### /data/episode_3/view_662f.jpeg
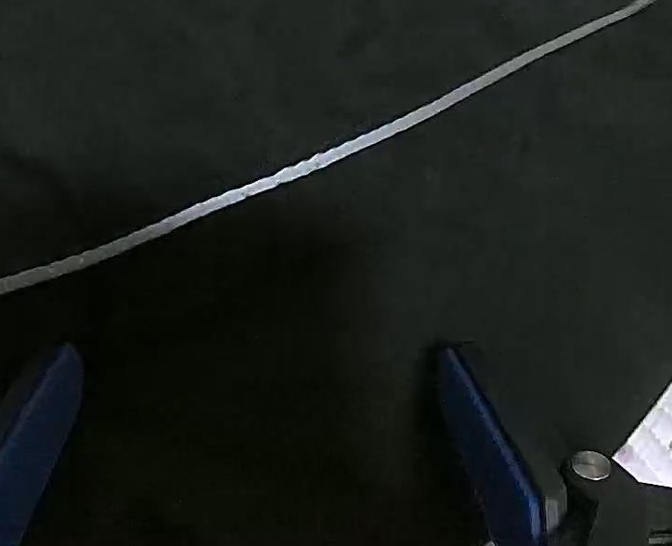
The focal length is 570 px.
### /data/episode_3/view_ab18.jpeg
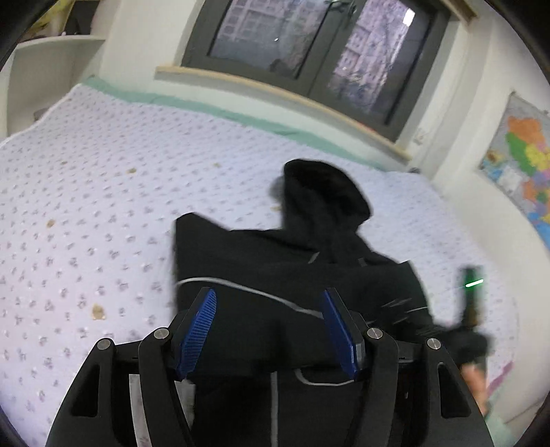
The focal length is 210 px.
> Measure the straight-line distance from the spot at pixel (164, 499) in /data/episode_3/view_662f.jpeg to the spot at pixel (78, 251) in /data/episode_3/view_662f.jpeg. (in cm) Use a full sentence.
Taking depth into account, the spot at pixel (164, 499) in /data/episode_3/view_662f.jpeg and the spot at pixel (78, 251) in /data/episode_3/view_662f.jpeg are 5.6 centimetres apart.
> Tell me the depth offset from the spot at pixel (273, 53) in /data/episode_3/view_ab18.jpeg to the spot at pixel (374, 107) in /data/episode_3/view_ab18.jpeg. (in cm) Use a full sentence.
The camera's distance to the spot at pixel (374, 107) in /data/episode_3/view_ab18.jpeg is greater than its distance to the spot at pixel (273, 53) in /data/episode_3/view_ab18.jpeg by 18.3 centimetres.
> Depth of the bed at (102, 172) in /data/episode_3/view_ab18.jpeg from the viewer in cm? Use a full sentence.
The distance between the lens and the bed at (102, 172) in /data/episode_3/view_ab18.jpeg is 33.8 centimetres.
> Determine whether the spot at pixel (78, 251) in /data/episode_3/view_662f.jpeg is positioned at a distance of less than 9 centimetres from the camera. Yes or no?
no
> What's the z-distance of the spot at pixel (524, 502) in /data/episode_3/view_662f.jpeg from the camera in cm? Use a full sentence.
From the lens, the spot at pixel (524, 502) in /data/episode_3/view_662f.jpeg is about 7.9 centimetres away.
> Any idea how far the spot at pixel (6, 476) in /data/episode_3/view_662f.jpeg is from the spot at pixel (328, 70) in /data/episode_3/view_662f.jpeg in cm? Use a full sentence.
The direct distance between the spot at pixel (6, 476) in /data/episode_3/view_662f.jpeg and the spot at pixel (328, 70) in /data/episode_3/view_662f.jpeg works out to 11.0 centimetres.
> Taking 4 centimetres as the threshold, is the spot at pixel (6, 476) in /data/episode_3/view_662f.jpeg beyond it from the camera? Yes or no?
yes
